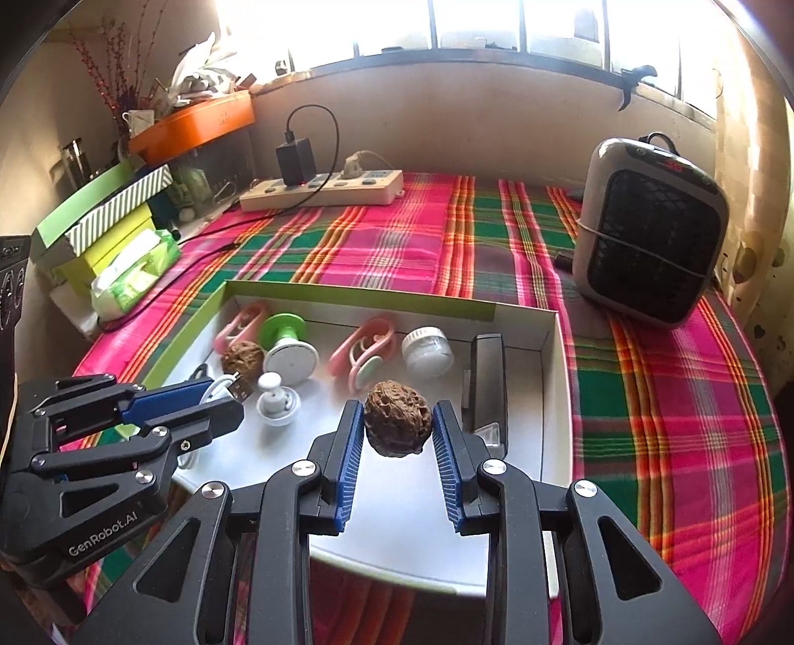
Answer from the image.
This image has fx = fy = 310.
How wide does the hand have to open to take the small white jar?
Approx. 0.027 meters
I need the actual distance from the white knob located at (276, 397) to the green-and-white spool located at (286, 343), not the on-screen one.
Approx. 0.031 meters
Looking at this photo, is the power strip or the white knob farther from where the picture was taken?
The power strip
